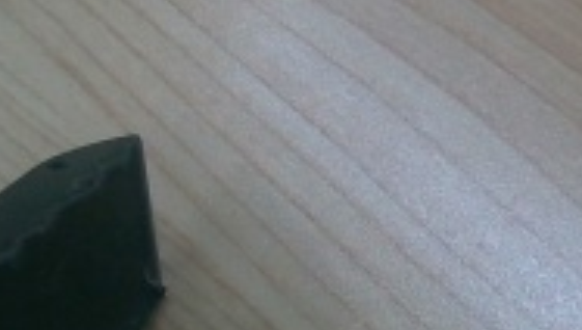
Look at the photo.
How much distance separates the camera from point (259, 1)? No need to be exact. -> 12 centimetres.
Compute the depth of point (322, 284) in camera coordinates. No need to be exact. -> 10 centimetres.
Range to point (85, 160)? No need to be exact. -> 8 centimetres.
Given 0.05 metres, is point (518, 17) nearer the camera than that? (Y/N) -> N.
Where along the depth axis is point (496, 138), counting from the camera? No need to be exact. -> 10 centimetres.
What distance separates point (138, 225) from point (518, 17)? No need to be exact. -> 7 centimetres.
